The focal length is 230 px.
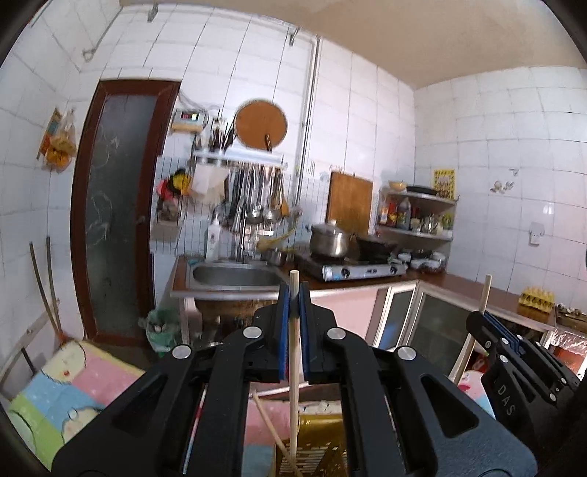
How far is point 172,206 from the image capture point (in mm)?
1094

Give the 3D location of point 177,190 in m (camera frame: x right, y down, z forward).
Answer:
(-0.601, -0.224, 1.056)

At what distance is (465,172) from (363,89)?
120.0 centimetres

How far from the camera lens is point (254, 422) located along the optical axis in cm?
27.9

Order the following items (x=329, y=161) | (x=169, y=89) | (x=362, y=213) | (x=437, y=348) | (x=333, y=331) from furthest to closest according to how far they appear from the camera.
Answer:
(x=362, y=213), (x=329, y=161), (x=437, y=348), (x=169, y=89), (x=333, y=331)

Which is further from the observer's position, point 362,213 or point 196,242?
point 362,213

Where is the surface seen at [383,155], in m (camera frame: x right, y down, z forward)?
(0.830, -0.718, 1.891)

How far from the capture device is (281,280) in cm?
113.7

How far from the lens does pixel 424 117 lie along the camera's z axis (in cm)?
193.2

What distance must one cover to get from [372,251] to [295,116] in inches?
42.71

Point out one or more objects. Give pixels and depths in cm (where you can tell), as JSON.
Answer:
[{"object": "pale wooden chopstick", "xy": [293, 367]}, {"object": "yellow slotted holder", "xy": [319, 451]}, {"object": "steel sink", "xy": [234, 276], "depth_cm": 110.0}, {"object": "dark door", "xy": [109, 219], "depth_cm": 108.9}, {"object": "pot", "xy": [328, 240], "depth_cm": 127.7}]

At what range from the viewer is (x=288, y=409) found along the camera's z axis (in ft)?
1.060

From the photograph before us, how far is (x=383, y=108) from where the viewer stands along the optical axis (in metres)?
1.834

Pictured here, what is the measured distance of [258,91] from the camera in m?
1.345

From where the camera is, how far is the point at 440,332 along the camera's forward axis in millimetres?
1199

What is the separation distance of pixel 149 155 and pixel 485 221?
252.7cm

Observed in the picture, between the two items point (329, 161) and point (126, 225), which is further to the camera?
point (329, 161)

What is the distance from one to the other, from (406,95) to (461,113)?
695 millimetres
